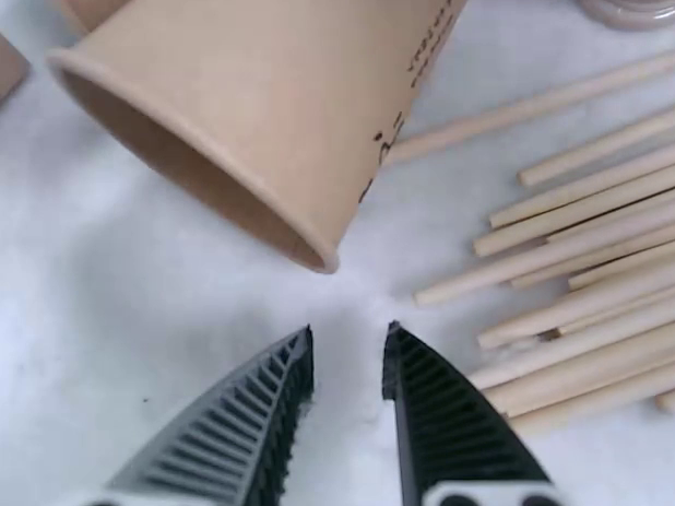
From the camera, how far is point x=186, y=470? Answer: 81 millimeters from the camera.
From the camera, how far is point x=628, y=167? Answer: 131 millimeters from the camera.
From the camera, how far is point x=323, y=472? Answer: 131 millimeters from the camera.
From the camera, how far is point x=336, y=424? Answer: 132 millimeters from the camera.
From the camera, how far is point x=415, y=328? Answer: 134 millimeters from the camera.
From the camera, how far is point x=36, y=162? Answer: 148 millimeters from the camera.
